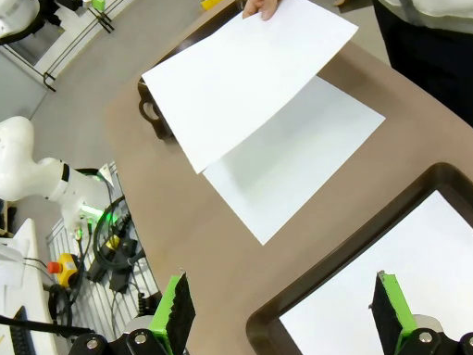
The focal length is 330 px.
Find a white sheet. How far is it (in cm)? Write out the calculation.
Position in the image: (266, 178)
Opposite edges: (232, 209), (347, 94)
Size in pixels = sqrt((347 - 232)^2 + (209 - 94)^2) = 163 px
True size ≈ 29.3 cm
Depth = focal length * true size / size in pixels = 330 * 29.3 / 163 = 59.3 cm
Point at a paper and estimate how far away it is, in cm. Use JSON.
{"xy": [453, 280], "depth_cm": 39.7}
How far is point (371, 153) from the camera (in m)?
0.525
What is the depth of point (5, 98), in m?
3.295
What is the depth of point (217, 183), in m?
0.624
